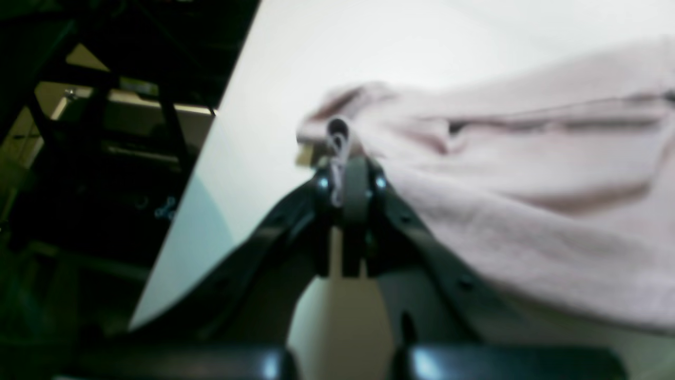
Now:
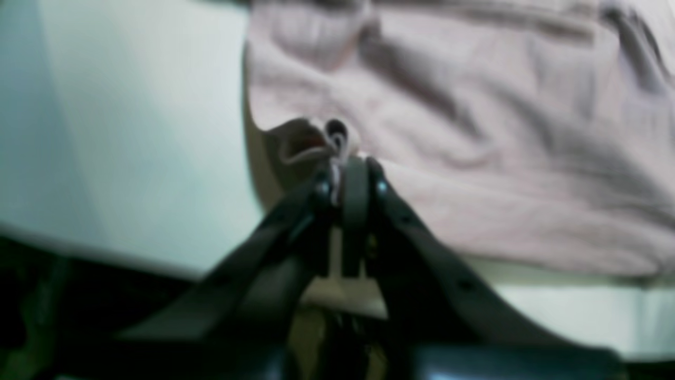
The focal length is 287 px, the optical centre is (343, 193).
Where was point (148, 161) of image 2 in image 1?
[301, 334]
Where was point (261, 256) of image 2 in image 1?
on the gripper
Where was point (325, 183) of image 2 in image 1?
on the gripper
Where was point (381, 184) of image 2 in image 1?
on the gripper
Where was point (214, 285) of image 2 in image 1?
on the gripper
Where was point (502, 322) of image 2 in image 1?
on the gripper
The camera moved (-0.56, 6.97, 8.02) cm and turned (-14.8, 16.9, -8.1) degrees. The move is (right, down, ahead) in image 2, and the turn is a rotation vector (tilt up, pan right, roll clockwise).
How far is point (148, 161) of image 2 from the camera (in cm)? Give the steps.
Same point in image 1: (301, 334)
Lens distortion: small
With the camera's turn undone = (301, 334) rotated by (14.8, -16.9, 8.1) degrees = (200, 246)
Shift in y = 246 − 161 = 85 px
Pixels from centre = 246 − 193 = 53 px
Depth = (focal length × move down − pixels from centre × move ahead) / shift = (287 × 6.97 − 53 × 8.02) / 85 = (2000.39 − 425.06) / 85 = 1575.33 / 85 = 18.5 cm
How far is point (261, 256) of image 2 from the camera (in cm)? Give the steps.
Same point in image 1: it moves with the camera, so can't triangulate
Depth by eye ≈ 6.9 cm
